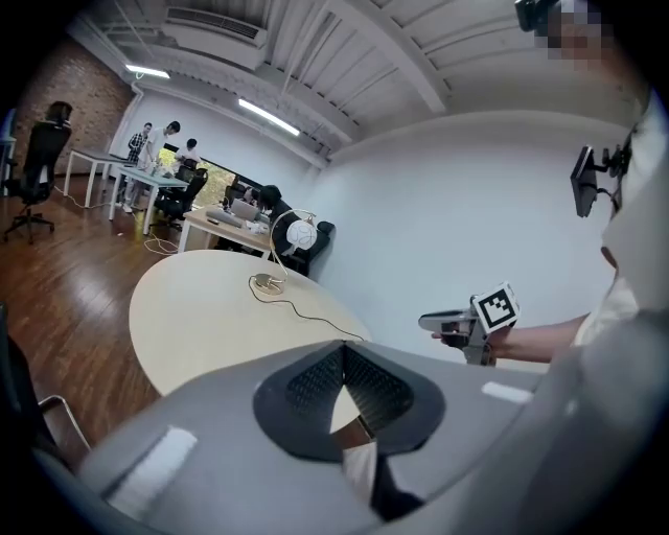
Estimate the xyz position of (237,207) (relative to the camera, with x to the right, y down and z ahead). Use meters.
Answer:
(-1.179, -0.710, 1.644)

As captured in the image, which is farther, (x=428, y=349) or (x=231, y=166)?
(x=231, y=166)

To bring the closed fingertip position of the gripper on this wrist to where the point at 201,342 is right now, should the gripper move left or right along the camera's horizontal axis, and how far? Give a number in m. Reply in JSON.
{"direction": "left", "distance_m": 0.322}

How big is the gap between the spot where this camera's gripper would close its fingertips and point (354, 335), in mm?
632

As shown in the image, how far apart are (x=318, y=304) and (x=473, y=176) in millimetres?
1377

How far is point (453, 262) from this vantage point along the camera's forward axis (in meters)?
0.838

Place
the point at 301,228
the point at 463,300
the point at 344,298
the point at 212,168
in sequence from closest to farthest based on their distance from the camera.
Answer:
the point at 301,228
the point at 463,300
the point at 344,298
the point at 212,168

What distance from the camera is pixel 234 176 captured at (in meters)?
3.076

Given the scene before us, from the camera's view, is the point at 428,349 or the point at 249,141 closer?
the point at 428,349

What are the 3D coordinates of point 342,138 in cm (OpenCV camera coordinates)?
(11.0, -251.4, 259.2)

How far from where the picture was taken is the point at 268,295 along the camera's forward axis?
63.0cm

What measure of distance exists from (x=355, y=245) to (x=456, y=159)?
48.14 inches

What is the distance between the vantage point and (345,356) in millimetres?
99

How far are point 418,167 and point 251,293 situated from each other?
1.685 m

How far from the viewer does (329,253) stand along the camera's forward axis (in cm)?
198.3

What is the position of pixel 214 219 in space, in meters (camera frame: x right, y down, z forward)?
(-0.985, -0.379, 1.067)

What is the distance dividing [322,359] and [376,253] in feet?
4.433

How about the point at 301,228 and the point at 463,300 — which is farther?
the point at 463,300

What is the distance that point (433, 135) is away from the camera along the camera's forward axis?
1.214 meters

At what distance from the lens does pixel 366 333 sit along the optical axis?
75.1 cm

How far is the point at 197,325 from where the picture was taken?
30.8 cm

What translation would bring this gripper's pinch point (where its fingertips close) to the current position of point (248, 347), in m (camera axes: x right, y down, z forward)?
(-0.237, 0.156, 0.242)

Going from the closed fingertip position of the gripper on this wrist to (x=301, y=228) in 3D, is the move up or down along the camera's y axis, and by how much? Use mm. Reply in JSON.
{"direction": "up", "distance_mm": 212}

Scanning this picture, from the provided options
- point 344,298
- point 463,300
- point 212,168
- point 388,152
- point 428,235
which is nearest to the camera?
point 463,300

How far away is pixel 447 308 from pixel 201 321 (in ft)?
3.594

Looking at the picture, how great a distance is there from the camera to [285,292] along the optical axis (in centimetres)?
73.3

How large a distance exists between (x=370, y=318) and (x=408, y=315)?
0.316m
